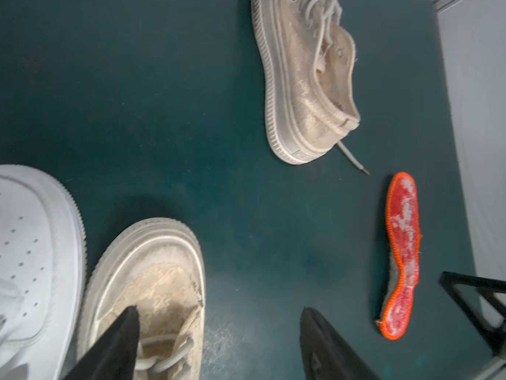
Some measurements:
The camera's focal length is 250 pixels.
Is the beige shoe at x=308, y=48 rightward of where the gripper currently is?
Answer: Yes.
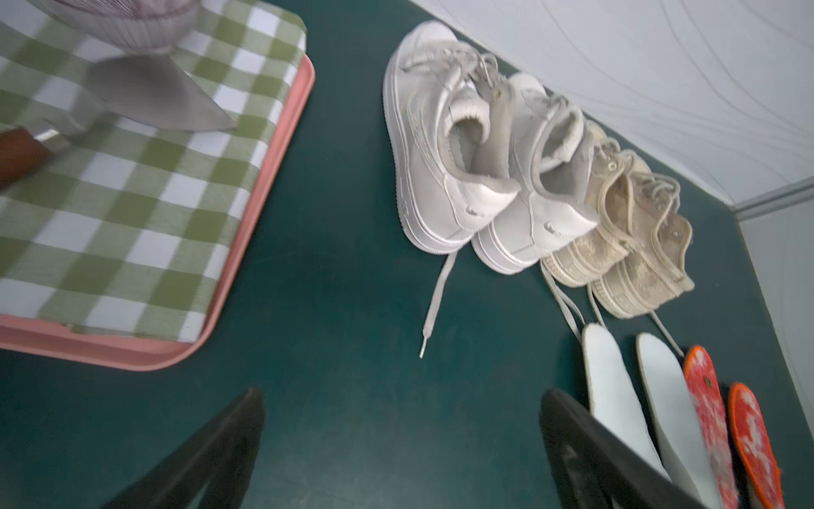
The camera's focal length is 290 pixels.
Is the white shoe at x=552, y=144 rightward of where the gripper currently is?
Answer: Yes.
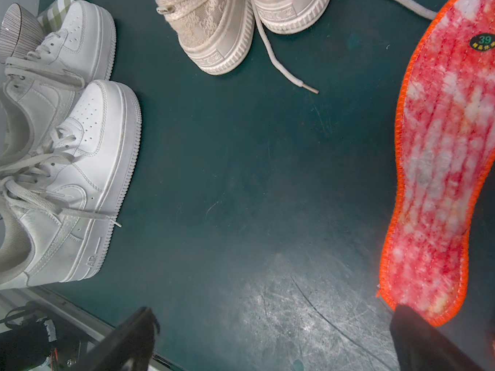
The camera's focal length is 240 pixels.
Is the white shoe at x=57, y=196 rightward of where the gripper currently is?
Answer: No.
